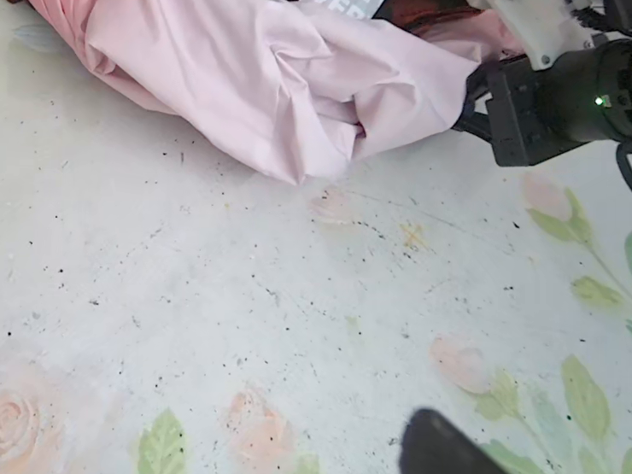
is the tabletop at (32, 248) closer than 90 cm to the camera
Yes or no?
yes
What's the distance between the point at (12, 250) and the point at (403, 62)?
29.9 cm
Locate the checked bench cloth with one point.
I don't see the checked bench cloth anywhere in the frame.
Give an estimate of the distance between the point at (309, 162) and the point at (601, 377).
25.4 cm
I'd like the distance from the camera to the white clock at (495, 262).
I don't see any white clock in this image.
